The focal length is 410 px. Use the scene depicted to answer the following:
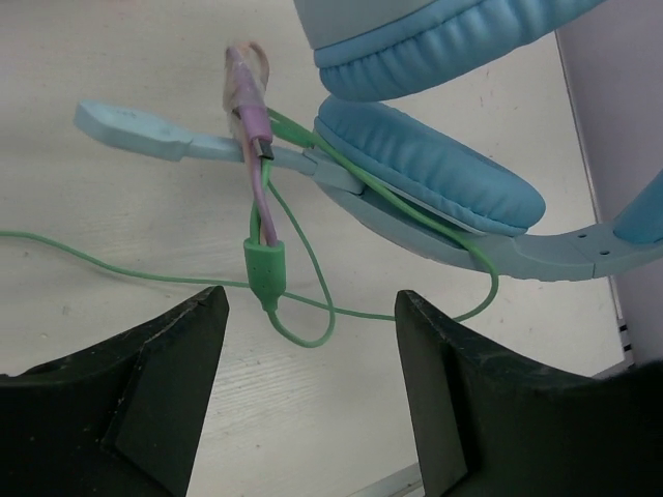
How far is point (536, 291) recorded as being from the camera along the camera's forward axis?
50.0 cm

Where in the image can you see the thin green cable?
[310, 344]

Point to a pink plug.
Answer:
(248, 88)

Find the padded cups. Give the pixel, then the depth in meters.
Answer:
[429,166], 0.154 meters

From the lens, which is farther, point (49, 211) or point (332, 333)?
point (332, 333)

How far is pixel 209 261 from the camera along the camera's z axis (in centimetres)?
32.7

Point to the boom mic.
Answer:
(135, 126)

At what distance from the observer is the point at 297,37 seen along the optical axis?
389 millimetres

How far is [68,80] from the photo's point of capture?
296 millimetres

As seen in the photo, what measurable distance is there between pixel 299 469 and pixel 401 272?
20.3cm

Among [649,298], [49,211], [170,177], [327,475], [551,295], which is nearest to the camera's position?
[49,211]

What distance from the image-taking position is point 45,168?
283mm

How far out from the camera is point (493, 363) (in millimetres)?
79

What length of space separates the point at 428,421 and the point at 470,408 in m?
0.03

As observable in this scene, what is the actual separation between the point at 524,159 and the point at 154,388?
1.788ft

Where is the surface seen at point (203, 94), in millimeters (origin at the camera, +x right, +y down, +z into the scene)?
(-101, -133, 341)

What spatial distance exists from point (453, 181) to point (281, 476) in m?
0.29

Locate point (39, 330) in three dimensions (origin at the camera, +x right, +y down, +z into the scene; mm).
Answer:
(-191, 53, 270)

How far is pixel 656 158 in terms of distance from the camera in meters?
0.56

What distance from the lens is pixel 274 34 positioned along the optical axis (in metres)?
0.38

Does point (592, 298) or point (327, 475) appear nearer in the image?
point (327, 475)
